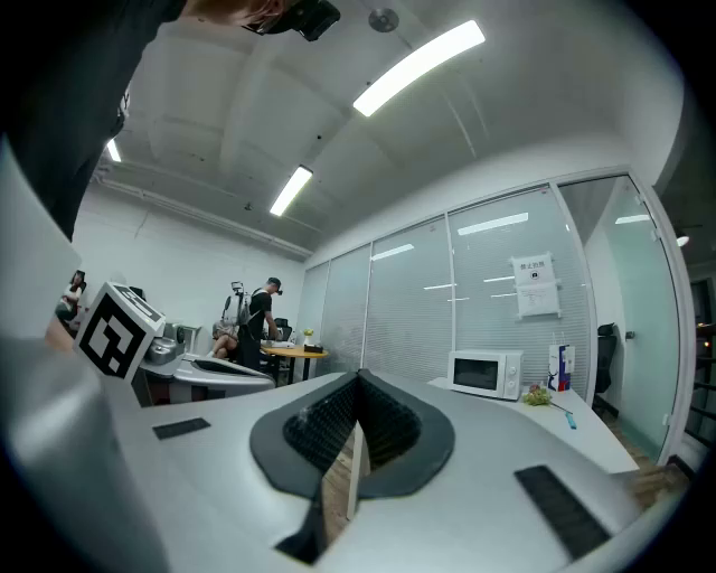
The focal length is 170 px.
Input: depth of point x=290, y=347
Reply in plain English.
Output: It's 7.1 feet away.
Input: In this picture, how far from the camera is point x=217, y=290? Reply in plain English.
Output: Estimated at 9.1 feet.
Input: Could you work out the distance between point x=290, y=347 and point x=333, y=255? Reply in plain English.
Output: Close to 5.6 feet.
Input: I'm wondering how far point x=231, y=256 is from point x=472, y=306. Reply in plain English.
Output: ~13.4 feet
